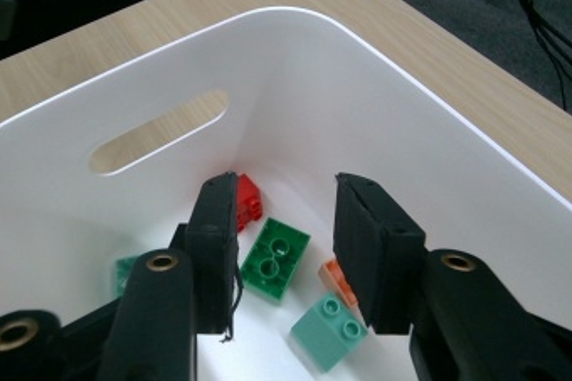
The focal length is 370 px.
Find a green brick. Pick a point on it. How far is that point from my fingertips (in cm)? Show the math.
Where the fingertips would meet: at (284, 200), depth: about 11.2 cm
Green brick: at (278, 257), depth: about 23.6 cm
Ahead = object depth - fingertip depth = 23.6 - 11.2 = 12.4 cm
Right of the fingertips: about 0.6 cm
Down from the fingertips: about 4.4 cm
Distance = sqrt(ahead^2 + right^2 + down^2) = sqrt(12.4^2 + 0.6^2 + 4.4^2) = 13.2 cm
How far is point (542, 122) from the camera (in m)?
0.32
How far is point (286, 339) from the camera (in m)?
0.23
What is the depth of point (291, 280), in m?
0.25
